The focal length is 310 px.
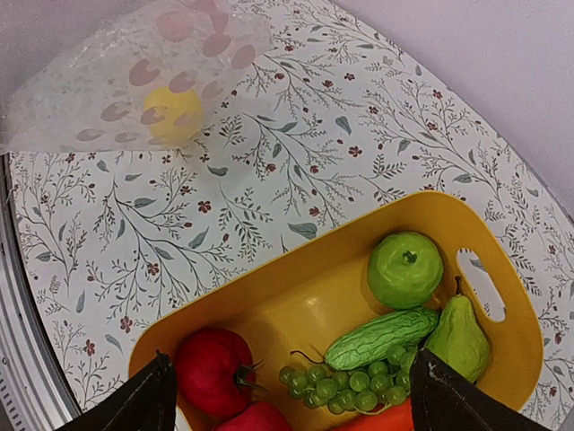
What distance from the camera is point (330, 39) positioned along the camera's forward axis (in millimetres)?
473

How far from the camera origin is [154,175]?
1.224 ft

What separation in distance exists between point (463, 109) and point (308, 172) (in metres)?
0.284

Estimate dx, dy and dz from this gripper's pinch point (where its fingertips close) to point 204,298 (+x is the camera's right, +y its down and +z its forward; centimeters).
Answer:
(-6.0, 0.7, 10.8)

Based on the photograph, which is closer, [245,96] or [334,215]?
[334,215]

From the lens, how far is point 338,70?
441mm

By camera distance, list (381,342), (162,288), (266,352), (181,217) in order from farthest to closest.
(181,217) → (162,288) → (266,352) → (381,342)

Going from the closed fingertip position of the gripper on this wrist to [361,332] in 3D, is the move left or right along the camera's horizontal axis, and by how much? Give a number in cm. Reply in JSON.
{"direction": "right", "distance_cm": 6.7}

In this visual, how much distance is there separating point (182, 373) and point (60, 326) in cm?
21.5

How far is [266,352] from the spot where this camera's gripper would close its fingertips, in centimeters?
21.7

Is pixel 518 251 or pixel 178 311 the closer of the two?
pixel 178 311

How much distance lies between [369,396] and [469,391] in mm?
195

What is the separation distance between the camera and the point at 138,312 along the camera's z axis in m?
0.307

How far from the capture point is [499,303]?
22.7cm

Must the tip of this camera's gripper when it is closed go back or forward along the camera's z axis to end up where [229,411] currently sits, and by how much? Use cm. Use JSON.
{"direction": "forward", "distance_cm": 12.4}

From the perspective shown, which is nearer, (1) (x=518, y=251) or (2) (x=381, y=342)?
(2) (x=381, y=342)

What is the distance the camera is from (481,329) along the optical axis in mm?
249

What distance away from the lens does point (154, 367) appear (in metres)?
0.081

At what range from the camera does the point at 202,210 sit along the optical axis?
1.160 ft

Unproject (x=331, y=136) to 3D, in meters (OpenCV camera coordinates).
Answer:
(0.057, -0.102, 0.392)

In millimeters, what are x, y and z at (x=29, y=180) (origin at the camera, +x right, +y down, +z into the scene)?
(-428, -54, 377)

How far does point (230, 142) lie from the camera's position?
1.279ft

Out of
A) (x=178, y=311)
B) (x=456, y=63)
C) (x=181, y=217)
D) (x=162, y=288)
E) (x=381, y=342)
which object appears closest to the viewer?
(x=178, y=311)

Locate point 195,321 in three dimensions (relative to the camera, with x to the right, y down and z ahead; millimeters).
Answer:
(-75, 87, 229)

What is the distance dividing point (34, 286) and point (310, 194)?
1.311 feet

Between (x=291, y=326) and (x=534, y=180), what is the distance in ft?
1.374

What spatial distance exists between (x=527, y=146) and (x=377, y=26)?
1.145 feet
